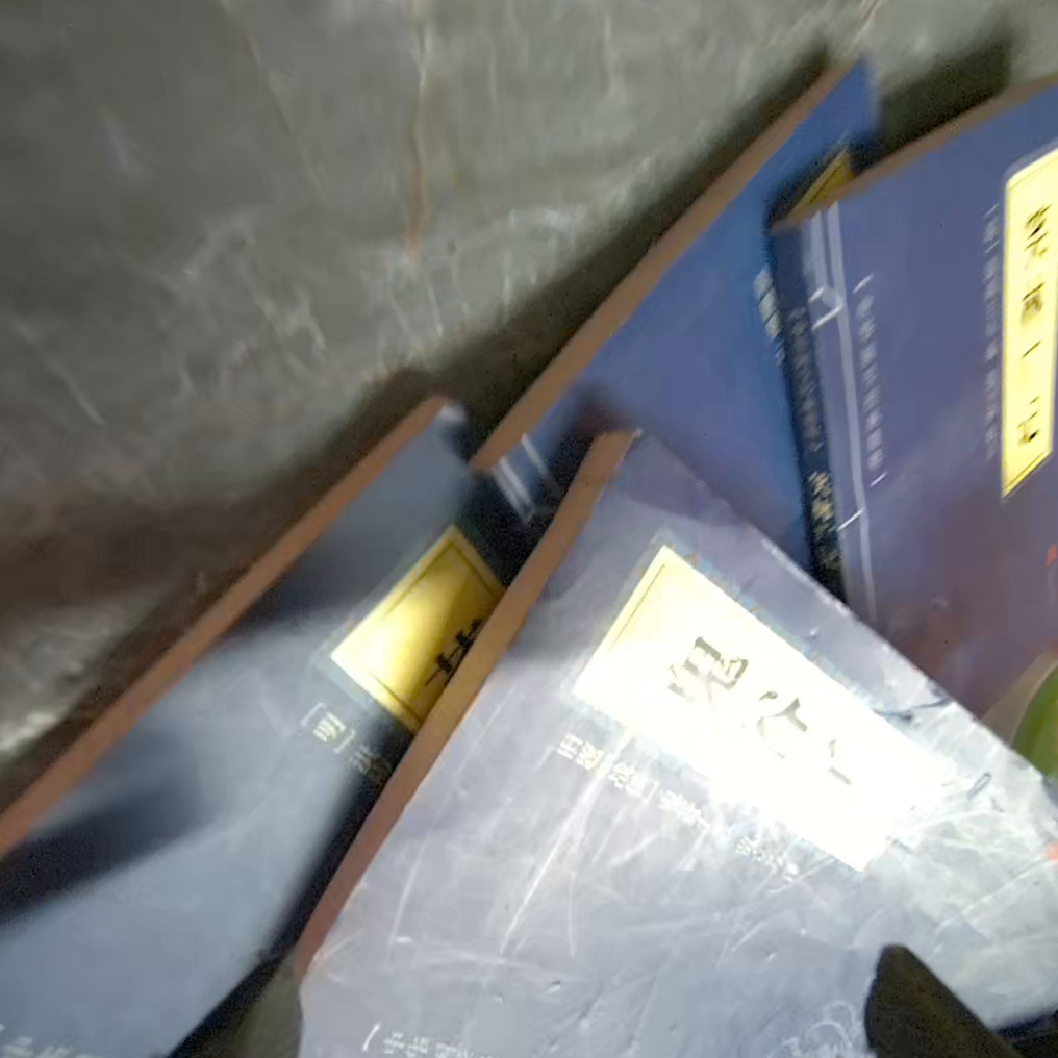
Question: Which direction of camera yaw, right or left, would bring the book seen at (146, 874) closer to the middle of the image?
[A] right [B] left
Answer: B

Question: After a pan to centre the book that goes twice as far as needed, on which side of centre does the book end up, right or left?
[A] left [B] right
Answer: B

